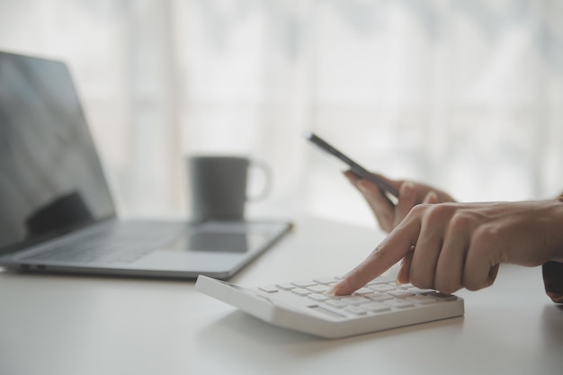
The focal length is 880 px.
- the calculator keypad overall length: 141 mm
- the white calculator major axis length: 186 mm
